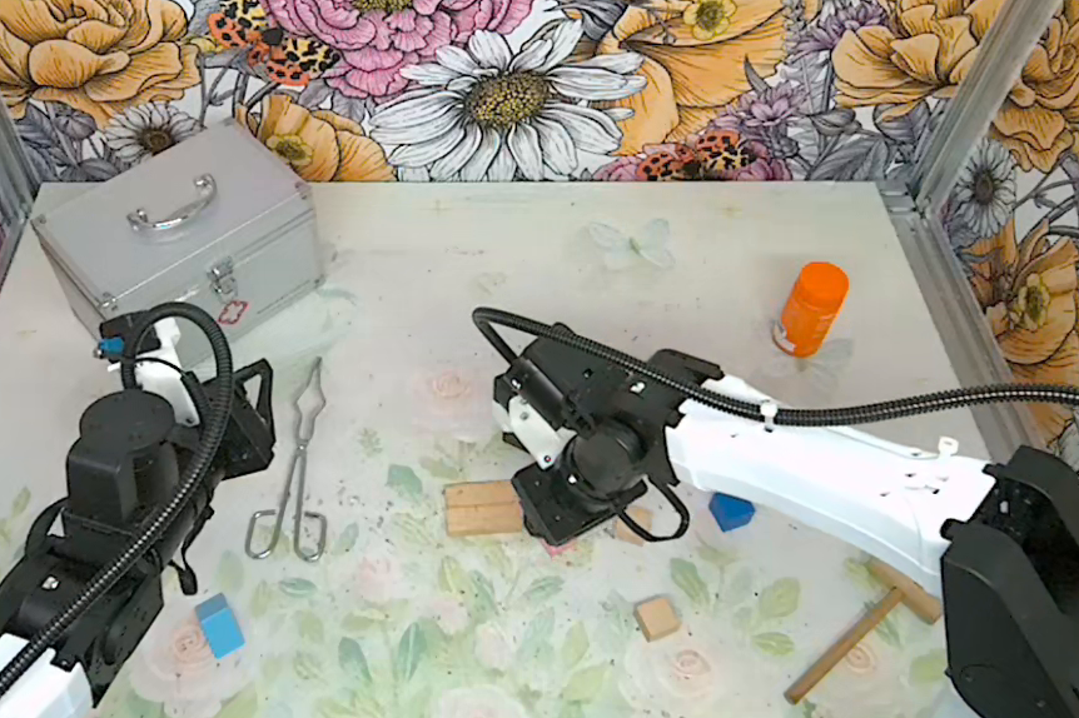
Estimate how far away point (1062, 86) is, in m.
1.029
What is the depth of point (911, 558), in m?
0.504
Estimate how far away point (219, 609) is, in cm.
86.4
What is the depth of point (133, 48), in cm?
110.0
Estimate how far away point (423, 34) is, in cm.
108.9
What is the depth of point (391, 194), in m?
1.235
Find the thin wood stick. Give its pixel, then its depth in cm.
(839, 648), 85.9 cm
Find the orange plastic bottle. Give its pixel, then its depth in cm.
(821, 289), 101.5 cm
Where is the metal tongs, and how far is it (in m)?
(309, 524), 0.932 m
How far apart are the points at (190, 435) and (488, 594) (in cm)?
36.5
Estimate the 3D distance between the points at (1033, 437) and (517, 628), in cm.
64.0
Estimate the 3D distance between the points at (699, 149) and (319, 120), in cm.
49.1
